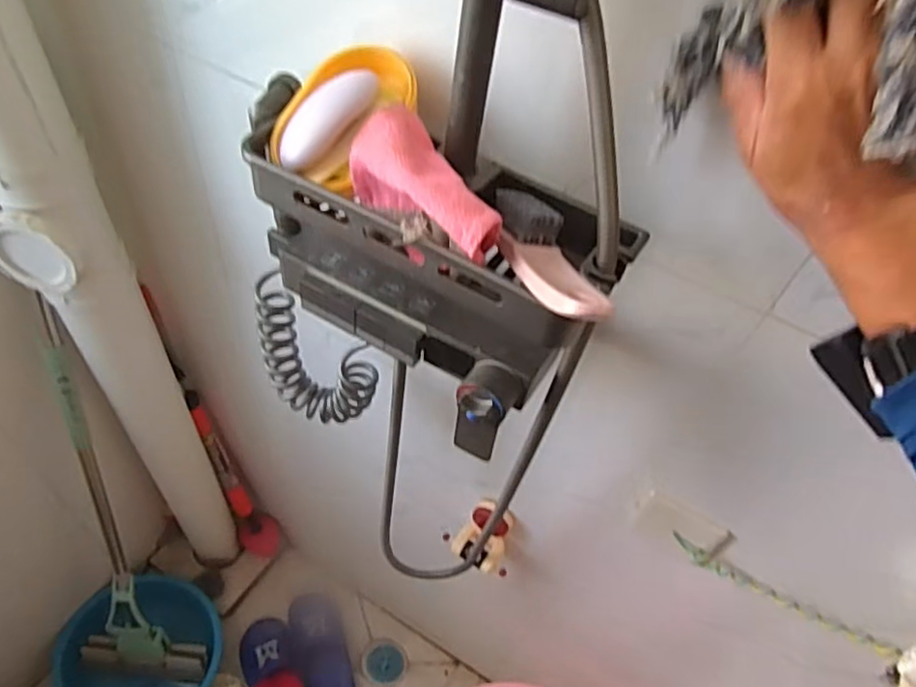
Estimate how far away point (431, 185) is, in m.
0.400
